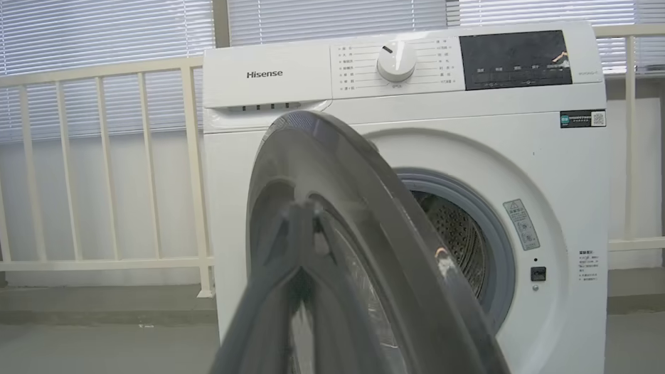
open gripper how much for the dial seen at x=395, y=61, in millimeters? 53 millimeters
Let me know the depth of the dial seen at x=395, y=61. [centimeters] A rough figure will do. 49 centimeters
